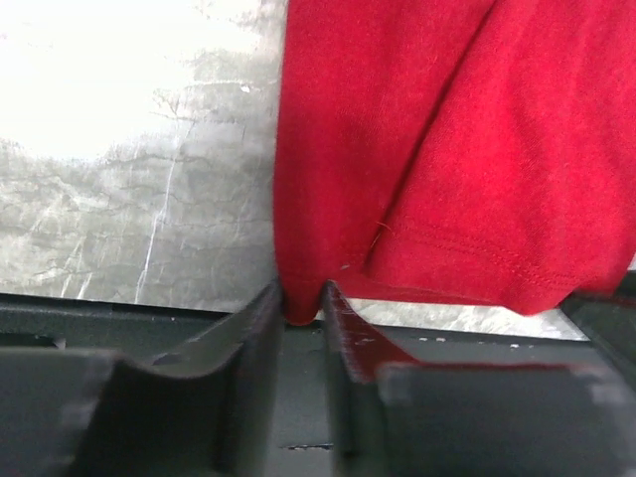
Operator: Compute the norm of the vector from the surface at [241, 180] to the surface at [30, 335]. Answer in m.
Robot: 0.087 meters
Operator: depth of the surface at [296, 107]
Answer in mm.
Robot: 124 millimeters
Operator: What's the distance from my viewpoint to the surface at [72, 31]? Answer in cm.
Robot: 10.1 centimeters
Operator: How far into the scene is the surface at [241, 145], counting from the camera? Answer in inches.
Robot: 5.0 inches
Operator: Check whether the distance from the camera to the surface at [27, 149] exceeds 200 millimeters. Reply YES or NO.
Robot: NO
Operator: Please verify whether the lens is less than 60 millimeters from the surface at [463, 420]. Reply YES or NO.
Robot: YES
